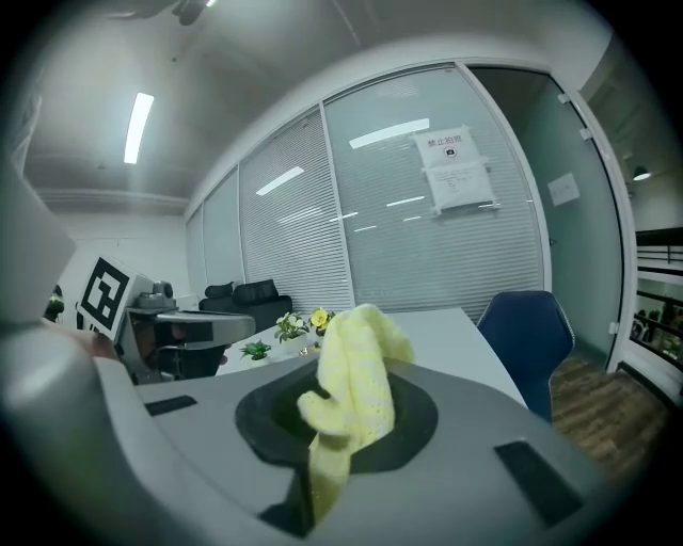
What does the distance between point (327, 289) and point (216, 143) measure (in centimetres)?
269.2

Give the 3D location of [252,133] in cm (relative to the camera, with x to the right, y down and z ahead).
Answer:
(-99.0, -157.0, 137.2)

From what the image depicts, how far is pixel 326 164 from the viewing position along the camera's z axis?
100.2 cm

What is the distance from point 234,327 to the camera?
131 mm

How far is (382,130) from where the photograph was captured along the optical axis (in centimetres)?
80.6

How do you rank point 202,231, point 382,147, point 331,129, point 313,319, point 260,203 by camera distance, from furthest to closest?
point 202,231 > point 260,203 > point 331,129 > point 382,147 > point 313,319

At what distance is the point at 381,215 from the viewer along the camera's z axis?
872 millimetres

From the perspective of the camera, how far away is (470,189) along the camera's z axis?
636 mm

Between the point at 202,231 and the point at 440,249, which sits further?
the point at 202,231

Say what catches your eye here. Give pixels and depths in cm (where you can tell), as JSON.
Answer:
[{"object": "yellow cloth", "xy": [358, 374]}, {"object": "paper notice", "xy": [459, 172], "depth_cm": 64.6}]

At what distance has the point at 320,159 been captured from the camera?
1.018 meters

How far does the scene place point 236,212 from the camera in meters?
1.527

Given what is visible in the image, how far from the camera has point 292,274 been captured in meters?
1.183

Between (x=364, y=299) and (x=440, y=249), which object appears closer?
(x=440, y=249)

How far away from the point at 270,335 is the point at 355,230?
75.0 cm

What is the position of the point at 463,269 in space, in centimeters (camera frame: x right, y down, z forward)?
(63.1, -0.9, 69.8)

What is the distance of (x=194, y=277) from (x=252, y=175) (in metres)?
2.182

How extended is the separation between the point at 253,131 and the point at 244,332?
224.1 centimetres
